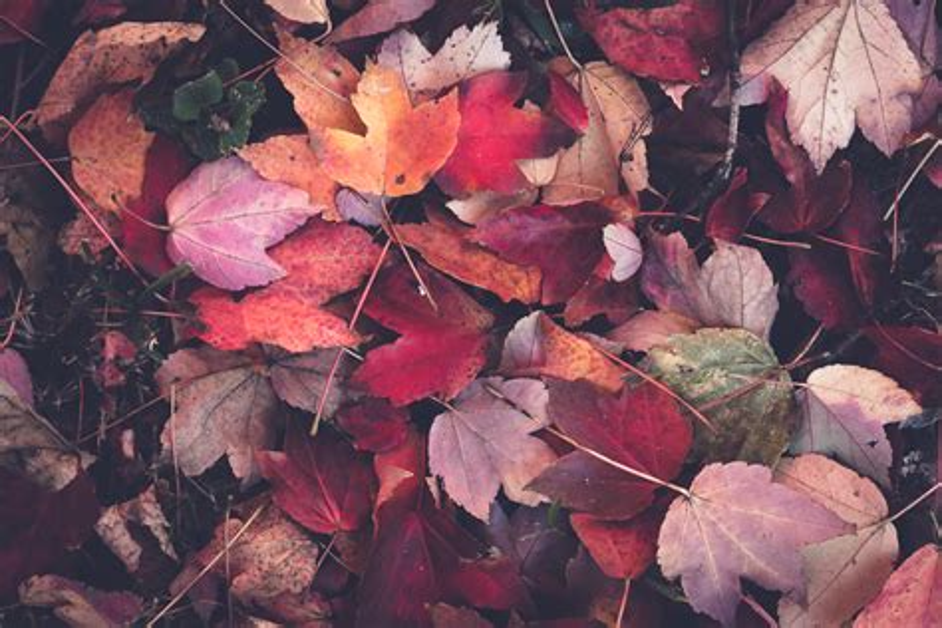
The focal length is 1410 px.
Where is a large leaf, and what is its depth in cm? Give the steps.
Position in the image: (615, 440)
Edge pixels: (543, 493), (676, 404)
Span in pixels = √((676 − 543)² + (493 − 404)²) = 160 px
Actual span ≈ 6.6 cm
Distance = focal length × actual span / span in pixels = 1410 × 6.6 / 160 = 58.2 cm
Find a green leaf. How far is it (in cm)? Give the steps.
Position in the image: (730, 392)
Edge pixels: (680, 334), (782, 452)
Span in pixels = √((782 − 680)² + (452 − 334)²) = 156 px
Actual span ≈ 6.5 cm
Distance = focal length × actual span / span in pixels = 1410 × 6.5 / 156 = 58.8 cm
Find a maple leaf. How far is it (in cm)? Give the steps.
Position in the image: (235, 402)
Edge pixels: (161, 434), (328, 368)
Span in pixels = √((328 − 161)² + (434 − 368)²) = 180 px
Actual span ≈ 7.6 cm
Distance = focal length × actual span / span in pixels = 1410 × 7.6 / 180 = 59.5 cm
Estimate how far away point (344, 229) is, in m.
0.596
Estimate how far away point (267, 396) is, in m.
0.602
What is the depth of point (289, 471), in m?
0.599
